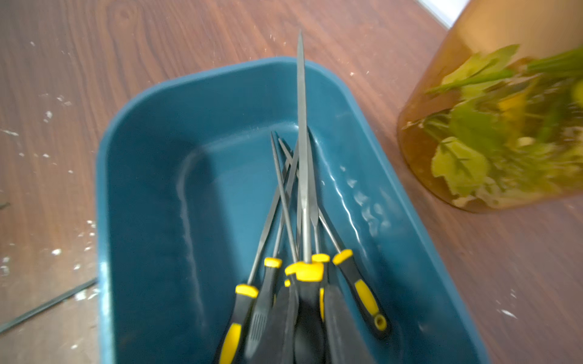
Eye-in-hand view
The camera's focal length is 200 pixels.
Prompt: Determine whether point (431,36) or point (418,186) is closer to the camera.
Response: Point (418,186), it seems.

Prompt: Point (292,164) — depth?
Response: The depth is 18.6 cm.

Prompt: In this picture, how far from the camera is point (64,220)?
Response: Roughly 16.8 cm from the viewpoint.

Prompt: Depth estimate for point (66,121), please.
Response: The depth is 20.1 cm.

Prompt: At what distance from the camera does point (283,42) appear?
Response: Around 26.1 cm.

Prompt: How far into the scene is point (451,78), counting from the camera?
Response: Point (451,78) sits about 14.2 cm away.

